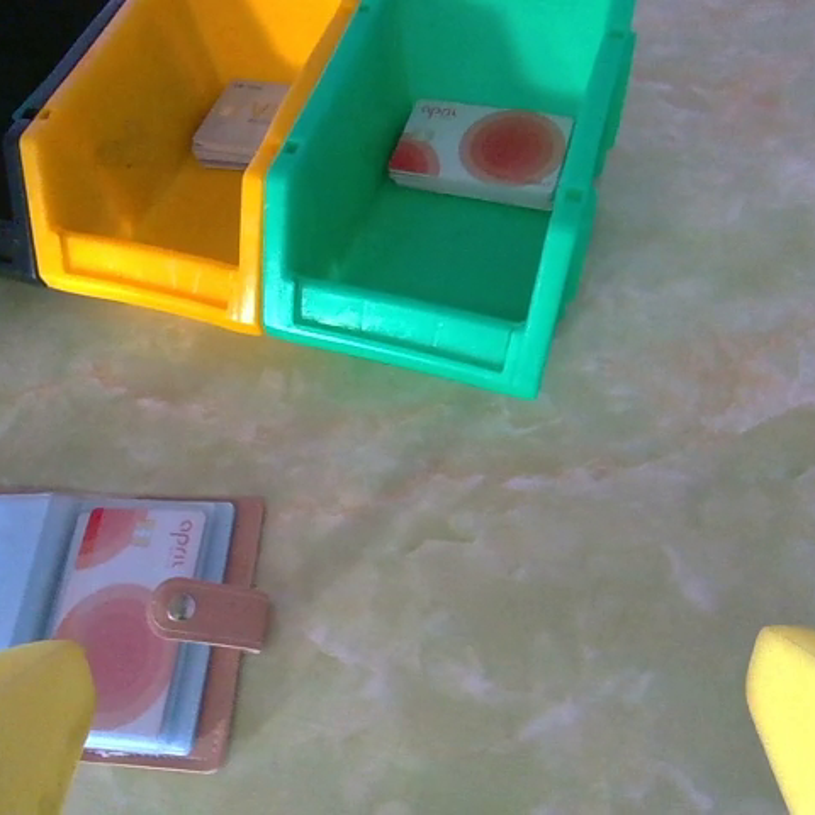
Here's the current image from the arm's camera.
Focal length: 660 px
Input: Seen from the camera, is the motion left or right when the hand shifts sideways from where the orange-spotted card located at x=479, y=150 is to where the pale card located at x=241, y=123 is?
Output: Left.
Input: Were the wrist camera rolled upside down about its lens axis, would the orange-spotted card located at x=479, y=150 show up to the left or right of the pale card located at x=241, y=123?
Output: Left.
